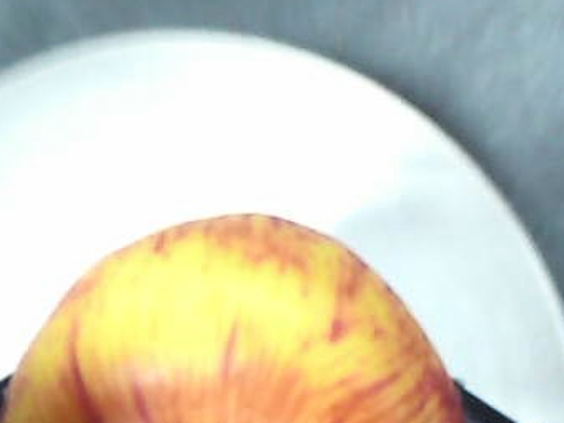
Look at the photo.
range to the spot at (450, 42): 22 cm
extra depth of the spot at (398, 142) over the spot at (252, 327): 11 cm
proximity winner the spot at (516, 323) vs the spot at (300, 22): the spot at (516, 323)
camera depth of the pale plate @ (178, 147): 21 cm
